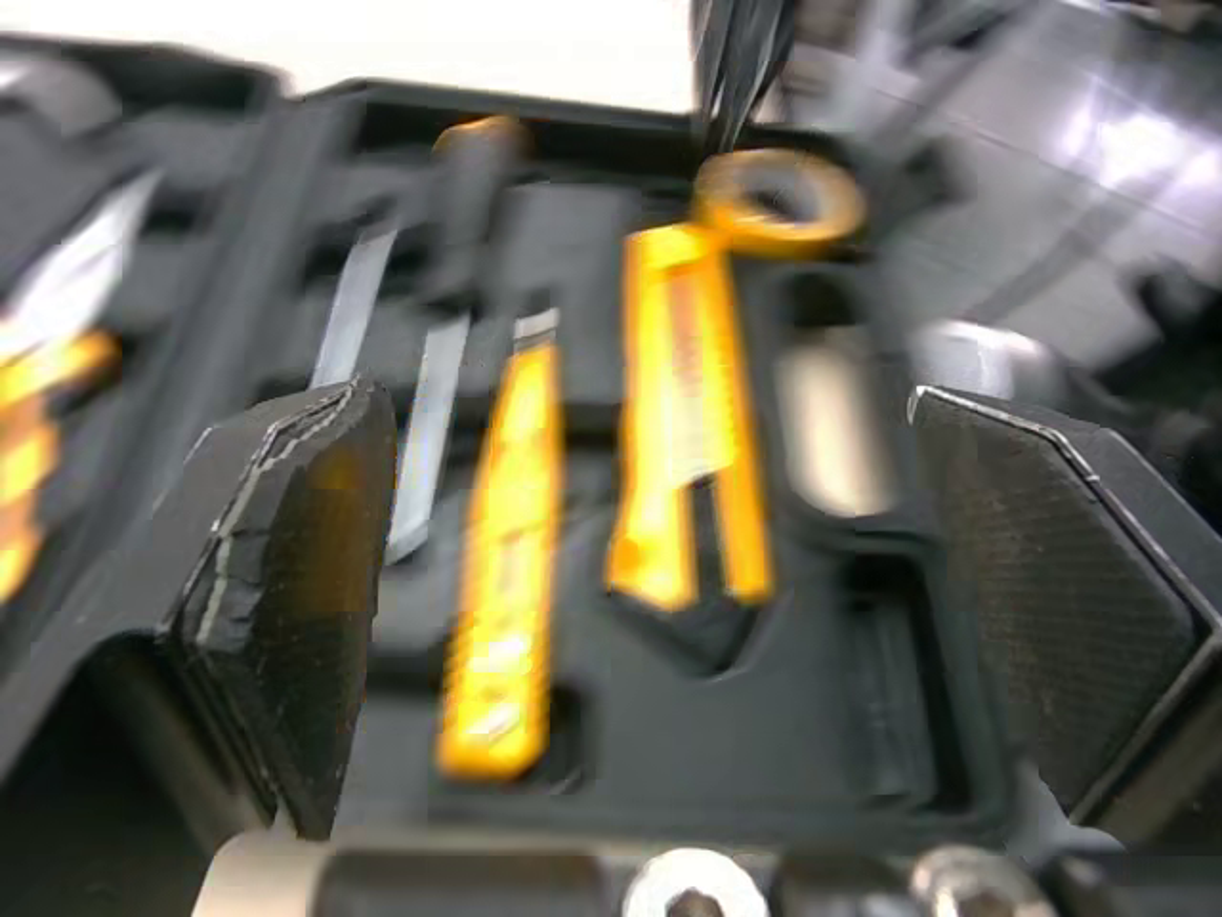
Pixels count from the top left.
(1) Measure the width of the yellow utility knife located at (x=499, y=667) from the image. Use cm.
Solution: 2.2 centimetres
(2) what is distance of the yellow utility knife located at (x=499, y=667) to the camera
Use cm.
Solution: 17.2 centimetres
